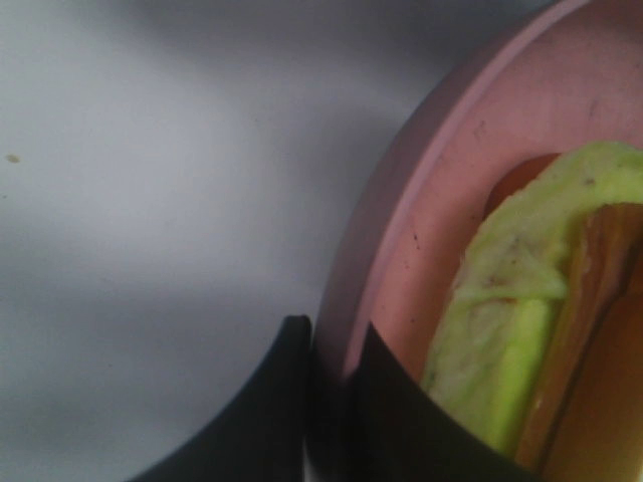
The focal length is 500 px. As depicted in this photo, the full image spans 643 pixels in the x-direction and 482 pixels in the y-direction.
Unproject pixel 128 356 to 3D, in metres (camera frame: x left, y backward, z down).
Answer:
(0.091, -0.237, 0.063)

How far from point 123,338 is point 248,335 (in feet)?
0.208

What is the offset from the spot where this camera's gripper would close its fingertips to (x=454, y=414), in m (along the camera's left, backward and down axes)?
(-0.033, -0.005, 0.017)

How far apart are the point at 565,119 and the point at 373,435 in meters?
0.114

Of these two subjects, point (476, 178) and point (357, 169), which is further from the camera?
point (357, 169)

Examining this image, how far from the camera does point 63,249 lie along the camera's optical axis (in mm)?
213

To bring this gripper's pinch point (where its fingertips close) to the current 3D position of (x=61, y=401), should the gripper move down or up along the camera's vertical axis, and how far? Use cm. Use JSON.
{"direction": "down", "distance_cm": 4.9}

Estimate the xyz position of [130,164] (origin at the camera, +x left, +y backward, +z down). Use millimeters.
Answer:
(83, -219, -25)

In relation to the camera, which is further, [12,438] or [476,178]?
[12,438]

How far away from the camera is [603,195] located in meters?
0.134

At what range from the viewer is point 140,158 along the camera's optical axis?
221mm

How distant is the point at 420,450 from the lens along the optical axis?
0.066m

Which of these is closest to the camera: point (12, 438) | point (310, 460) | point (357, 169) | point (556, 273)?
point (310, 460)

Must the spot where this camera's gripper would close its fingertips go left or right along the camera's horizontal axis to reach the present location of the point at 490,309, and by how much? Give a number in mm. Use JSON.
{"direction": "right", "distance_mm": 43}

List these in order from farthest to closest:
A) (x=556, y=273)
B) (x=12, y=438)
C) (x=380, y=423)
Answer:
(x=12, y=438) → (x=556, y=273) → (x=380, y=423)

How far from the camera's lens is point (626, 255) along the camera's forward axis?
4.97 inches

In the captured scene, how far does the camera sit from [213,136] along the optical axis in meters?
0.235

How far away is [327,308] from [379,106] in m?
0.198

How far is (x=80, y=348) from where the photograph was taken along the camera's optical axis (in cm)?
22.5

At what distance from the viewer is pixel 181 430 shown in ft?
0.854

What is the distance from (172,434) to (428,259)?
0.189 m

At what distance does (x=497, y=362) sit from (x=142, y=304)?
0.551 feet

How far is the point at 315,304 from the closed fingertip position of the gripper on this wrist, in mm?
168

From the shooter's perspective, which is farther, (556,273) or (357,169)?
(357,169)

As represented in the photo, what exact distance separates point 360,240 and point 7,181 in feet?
0.538

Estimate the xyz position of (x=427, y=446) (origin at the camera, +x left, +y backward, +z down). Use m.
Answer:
(-0.014, -0.067, 0.030)

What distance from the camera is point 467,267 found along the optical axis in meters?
0.132
